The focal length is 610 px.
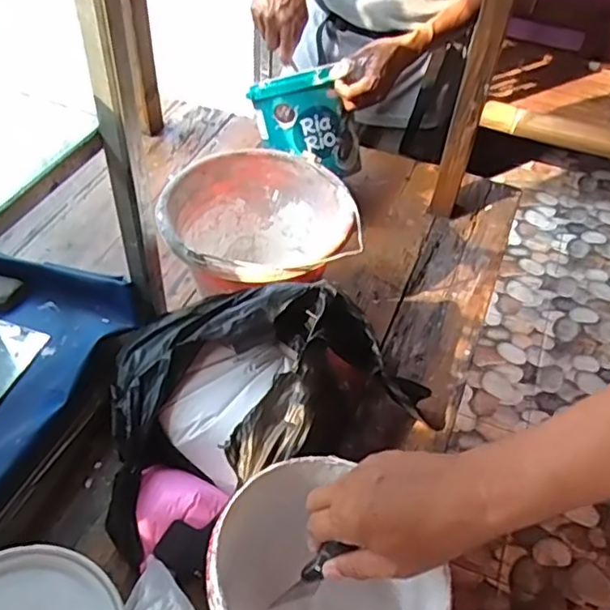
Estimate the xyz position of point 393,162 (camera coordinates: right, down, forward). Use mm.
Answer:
(158, -256, 1129)

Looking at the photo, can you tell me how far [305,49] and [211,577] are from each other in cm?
101.5

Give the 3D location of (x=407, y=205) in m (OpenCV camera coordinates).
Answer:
(0.173, -0.167, 1.054)

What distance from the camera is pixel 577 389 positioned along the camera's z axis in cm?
172.6

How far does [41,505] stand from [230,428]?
20.9cm

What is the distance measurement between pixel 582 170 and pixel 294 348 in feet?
7.087

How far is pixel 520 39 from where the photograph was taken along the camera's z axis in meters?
2.380

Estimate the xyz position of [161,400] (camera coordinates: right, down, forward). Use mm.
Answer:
(-152, 102, 643)

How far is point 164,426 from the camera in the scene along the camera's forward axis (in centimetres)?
64.6

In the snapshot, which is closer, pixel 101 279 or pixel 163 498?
pixel 163 498

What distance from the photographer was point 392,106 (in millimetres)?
1191

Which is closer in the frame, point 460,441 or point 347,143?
point 347,143

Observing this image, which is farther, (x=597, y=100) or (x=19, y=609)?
(x=597, y=100)

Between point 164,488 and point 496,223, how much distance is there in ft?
2.296

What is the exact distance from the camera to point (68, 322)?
2.520ft

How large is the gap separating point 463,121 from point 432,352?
1.144ft

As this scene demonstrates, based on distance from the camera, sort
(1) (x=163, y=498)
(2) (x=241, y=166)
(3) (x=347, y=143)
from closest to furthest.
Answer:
1. (1) (x=163, y=498)
2. (2) (x=241, y=166)
3. (3) (x=347, y=143)

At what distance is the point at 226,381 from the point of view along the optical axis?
0.676 metres

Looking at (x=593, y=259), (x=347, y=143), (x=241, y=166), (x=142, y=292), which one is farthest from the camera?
(x=593, y=259)

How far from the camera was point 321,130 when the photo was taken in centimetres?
94.0

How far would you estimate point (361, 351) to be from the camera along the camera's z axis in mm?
702

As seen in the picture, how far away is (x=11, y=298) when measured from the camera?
2.708 feet

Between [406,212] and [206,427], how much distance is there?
1.862 feet
